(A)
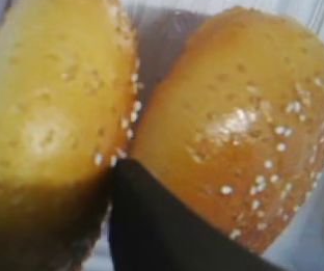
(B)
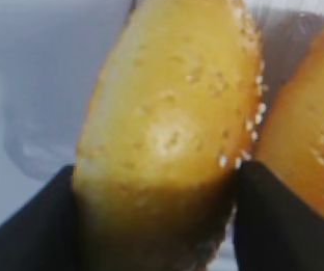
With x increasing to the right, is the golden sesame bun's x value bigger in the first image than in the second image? no
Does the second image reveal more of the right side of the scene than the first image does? no
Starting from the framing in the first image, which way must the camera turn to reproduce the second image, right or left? left
